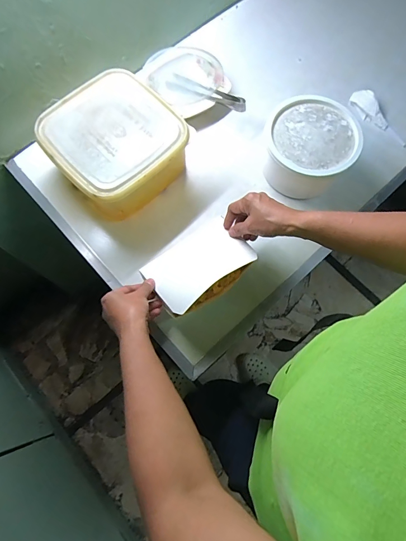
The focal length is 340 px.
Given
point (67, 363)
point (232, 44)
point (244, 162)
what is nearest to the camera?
point (244, 162)

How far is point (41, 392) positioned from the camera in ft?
3.965

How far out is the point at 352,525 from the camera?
15.6 centimetres

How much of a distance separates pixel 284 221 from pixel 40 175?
485 mm

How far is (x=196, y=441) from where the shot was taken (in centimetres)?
33.1

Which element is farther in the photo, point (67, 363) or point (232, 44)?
point (67, 363)

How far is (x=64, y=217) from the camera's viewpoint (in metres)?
0.634

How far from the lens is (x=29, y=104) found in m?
0.632

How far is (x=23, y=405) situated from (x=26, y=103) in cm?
88.8

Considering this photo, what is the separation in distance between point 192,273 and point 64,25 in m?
0.484

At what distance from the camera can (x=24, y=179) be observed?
2.171 ft

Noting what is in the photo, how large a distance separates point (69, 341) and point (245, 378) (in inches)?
26.51

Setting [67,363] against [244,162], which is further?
[67,363]

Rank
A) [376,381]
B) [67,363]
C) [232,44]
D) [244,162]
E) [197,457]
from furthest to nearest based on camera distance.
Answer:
1. [67,363]
2. [232,44]
3. [244,162]
4. [197,457]
5. [376,381]

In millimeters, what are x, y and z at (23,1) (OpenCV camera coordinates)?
(-272, -408, 513)

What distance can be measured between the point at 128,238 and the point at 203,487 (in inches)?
17.65

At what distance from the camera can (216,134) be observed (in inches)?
26.94

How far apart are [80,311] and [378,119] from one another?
1134mm

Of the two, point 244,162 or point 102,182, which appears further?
point 244,162

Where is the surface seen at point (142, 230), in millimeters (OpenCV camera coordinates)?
(-116, -77, 647)

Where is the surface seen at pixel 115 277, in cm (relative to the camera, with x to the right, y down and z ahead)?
(-15.6, 1.2, 60.2)

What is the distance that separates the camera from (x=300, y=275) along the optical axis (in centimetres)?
60.1

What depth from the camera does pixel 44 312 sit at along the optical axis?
1.275m
